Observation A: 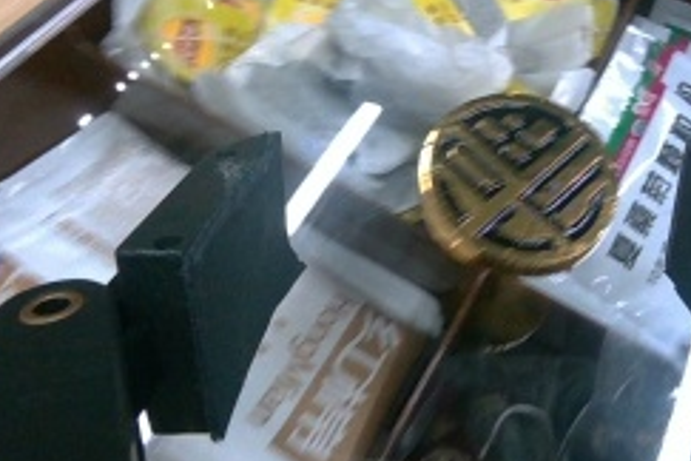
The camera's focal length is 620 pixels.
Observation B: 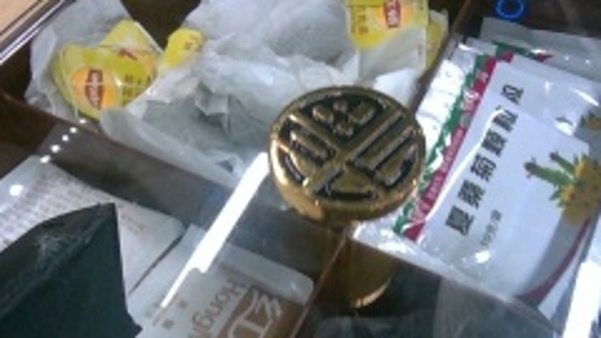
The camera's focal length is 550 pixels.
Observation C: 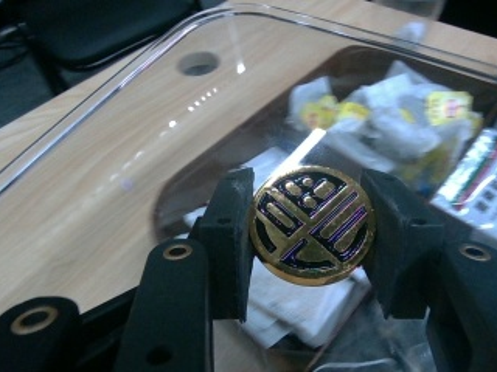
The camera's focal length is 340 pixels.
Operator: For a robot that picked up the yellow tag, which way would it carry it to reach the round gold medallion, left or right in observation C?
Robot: left
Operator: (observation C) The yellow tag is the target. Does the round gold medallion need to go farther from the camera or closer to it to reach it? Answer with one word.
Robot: farther
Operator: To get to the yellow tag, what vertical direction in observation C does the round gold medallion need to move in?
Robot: up
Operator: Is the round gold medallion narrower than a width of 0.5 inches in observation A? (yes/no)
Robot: no
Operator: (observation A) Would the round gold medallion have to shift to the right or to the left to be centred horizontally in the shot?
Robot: left
